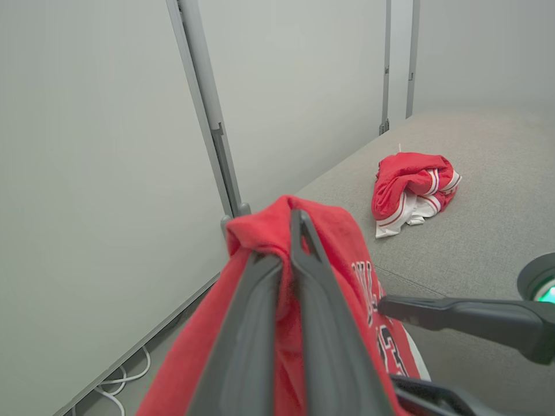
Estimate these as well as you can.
How far does point 540,78 lie from the point of view of this shot? Give it in mm. Answer in a sentence.
Answer:
The camera is 951 mm from point 540,78.
Is a red cloth visible? (yes/no)
Answer:
Yes.
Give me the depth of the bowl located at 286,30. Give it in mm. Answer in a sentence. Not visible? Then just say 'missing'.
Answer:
missing
